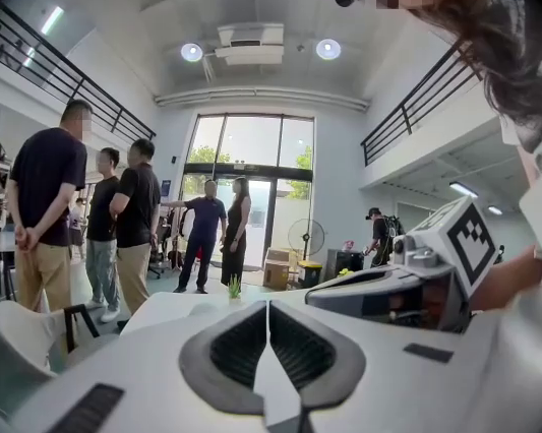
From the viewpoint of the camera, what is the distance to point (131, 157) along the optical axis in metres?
0.847

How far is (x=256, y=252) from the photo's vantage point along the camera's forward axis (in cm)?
358.9

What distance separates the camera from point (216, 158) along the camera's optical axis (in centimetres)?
376.4

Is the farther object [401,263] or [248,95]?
[248,95]

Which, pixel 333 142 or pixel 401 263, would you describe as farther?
pixel 333 142

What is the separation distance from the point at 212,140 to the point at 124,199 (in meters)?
3.737

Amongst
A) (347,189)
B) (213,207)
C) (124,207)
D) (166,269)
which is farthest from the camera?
(347,189)

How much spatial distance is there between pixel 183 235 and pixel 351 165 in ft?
13.640

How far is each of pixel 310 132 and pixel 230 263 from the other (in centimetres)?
377.7

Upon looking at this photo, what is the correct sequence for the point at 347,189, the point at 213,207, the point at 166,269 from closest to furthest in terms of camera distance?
the point at 213,207 < the point at 166,269 < the point at 347,189

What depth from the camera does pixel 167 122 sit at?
358.1cm

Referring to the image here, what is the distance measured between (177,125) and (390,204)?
19.934 feet

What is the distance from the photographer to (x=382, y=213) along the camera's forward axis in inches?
129.73

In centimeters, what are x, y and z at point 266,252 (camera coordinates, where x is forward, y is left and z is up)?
(323.7, 8.6, -78.1)

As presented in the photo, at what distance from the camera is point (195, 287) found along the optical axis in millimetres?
2185

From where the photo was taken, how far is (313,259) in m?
3.151

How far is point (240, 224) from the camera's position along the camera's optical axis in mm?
1869

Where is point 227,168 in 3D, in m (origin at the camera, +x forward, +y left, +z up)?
(3.740, 1.104, 1.242)

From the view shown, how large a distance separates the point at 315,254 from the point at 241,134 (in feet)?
11.689

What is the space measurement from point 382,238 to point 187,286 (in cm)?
321.1

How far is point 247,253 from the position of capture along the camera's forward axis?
11.814 ft

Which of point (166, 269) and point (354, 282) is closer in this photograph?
point (354, 282)

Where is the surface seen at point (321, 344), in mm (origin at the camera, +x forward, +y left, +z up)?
(54, -23, -56)
